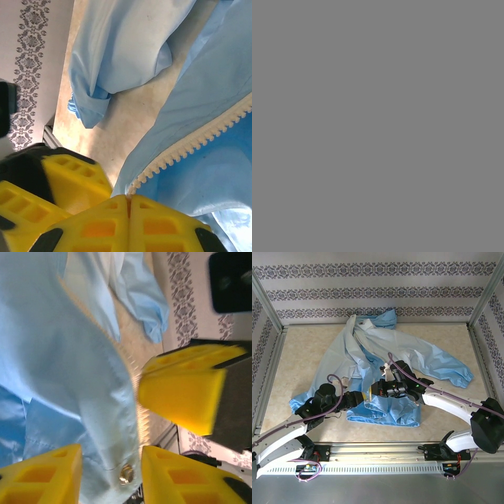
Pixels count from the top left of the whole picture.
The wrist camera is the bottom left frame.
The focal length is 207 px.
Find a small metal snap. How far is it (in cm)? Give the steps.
Location: (126, 473)
Endpoints: (126, 463), (126, 483)
Size in pixels = 483 − 463 = 20 px
Real size ≈ 1.0 cm
Depth = focal length × real size / size in pixels = 207 × 1.0 / 20 = 10.3 cm
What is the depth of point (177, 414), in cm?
9.9
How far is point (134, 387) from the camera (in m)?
0.102
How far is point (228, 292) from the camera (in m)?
0.138
